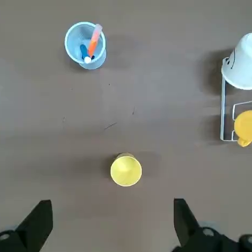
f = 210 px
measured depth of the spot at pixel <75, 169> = 0.588 m
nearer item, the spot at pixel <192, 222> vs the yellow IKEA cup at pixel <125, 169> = The spot at pixel <192, 222>
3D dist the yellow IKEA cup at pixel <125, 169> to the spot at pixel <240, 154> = 0.333 m
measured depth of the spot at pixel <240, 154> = 0.585 m
